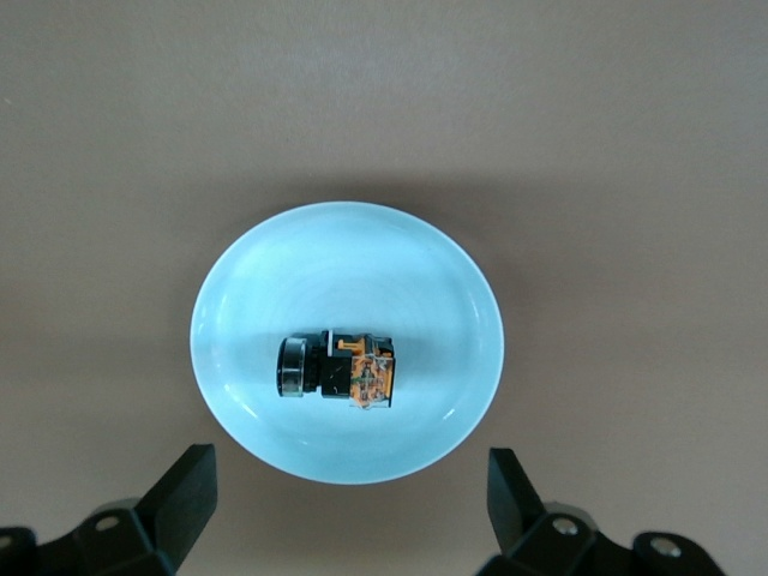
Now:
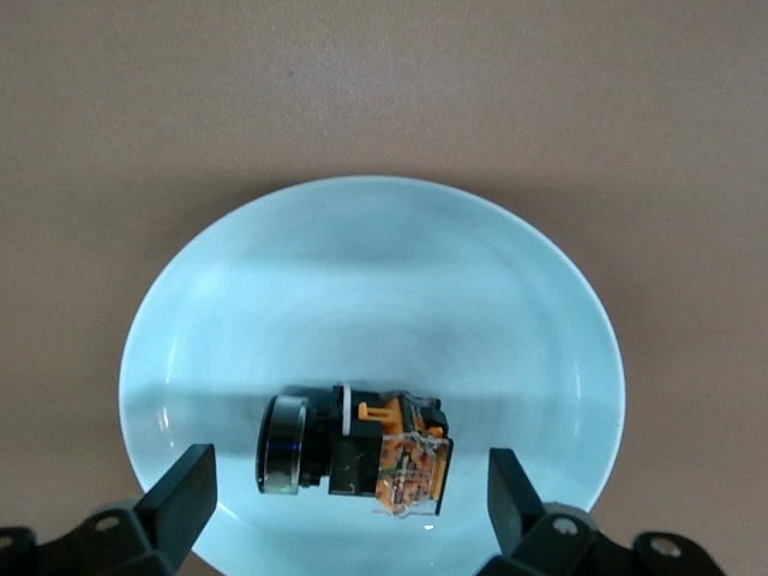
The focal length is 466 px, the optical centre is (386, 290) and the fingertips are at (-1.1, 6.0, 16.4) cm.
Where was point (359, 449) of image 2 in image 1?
[338, 364]
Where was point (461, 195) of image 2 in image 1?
[398, 213]
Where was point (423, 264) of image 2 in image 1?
[377, 252]
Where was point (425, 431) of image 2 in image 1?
[379, 354]
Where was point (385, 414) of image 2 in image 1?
[355, 346]
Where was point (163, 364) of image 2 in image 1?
[215, 321]
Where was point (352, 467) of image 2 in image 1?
[334, 376]
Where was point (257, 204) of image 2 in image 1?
[273, 220]
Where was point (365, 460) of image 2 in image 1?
[342, 371]
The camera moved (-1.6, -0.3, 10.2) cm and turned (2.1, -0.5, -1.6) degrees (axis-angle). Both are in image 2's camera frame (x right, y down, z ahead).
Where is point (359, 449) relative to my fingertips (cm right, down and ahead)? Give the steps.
Same point in image 1: (338, 364)
Lens distortion: small
With the camera's turn undone = (338, 364) rotated by (-2.1, 0.5, 1.6) degrees = (340, 380)
Shift in y = 380 - 449 = -69 px
Pixels from centre = 380 - 290 = 90 px
Depth = (focal length * move down - pixels from centre * move ahead) / shift = (466 * (-0.3) - 90 * 10.2) / (-69) = (-139.8 - 918) / (-69) = -1057.8 / (-69) = 15.3 cm
Right of the camera = (x - centre x) * depth / focal length = (359 - 386) * 15.3 / 466 = -0.9 cm
Down from the camera = (y - centre y) * depth / focal length = (449 - 290) * 15.3 / 466 = 5.2 cm
Offset = (right, down, depth) - fingertips = (-0.9, 5.2, 15.3) - (-1.1, 6.0, 16.4) = (0.2, -0.8, -1.1) cm
Between the fingers? yes
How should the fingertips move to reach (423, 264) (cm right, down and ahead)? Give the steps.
Same point in image 1: (377, 252)
Lens distortion: small
With the camera's turn undone = (377, 252) rotated by (-2.1, 0.5, 1.6) degrees = (382, 269)
Shift in x = 382 - 423 = -41 px
Pixels from centre = 382 - 386 = -4 px
Depth = (focal length * move right - pixels from centre * move ahead) / shift = (466 * (-1.6) - (-4) * 10.2) / (-41) = (-745.6 - (-40.8)) / (-41) = -704.8 / (-41) = 17.2 cm
Right of the camera = (x - centre x) * depth / focal length = (423 - 386) * 17.2 / 466 = 1.4 cm
Down from the camera = (y - centre y) * depth / focal length = (264 - 290) * 17.2 / 466 = -1.0 cm
Offset = (right, down, depth) - fingertips = (1.4, -1.0, 17.2) - (-1.1, 6.0, 16.4) = (2.5, -7.0, 0.8) cm
Between the fingers? no
